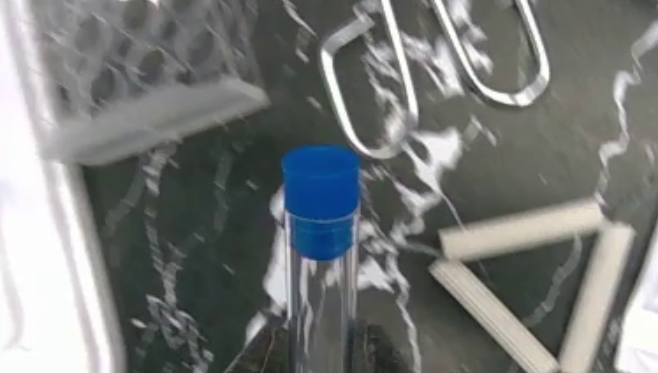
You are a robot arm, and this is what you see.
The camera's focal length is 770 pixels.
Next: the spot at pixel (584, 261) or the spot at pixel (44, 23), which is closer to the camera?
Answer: The spot at pixel (584, 261)
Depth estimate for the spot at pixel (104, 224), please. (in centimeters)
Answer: 30.6 centimeters
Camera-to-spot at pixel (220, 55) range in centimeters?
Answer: 29.4 centimeters
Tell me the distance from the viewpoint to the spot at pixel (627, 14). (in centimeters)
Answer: 26.0 centimeters
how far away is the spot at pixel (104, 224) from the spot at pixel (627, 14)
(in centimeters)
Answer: 20.9 centimeters
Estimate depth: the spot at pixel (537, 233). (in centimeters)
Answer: 25.5 centimeters
